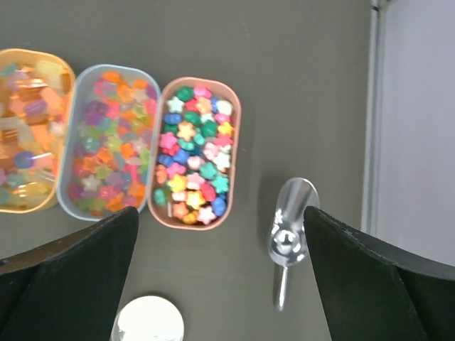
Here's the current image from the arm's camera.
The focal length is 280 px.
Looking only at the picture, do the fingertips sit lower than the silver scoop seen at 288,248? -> No.
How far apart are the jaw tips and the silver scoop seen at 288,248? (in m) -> The silver scoop seen at 288,248 is 0.248 meters away.
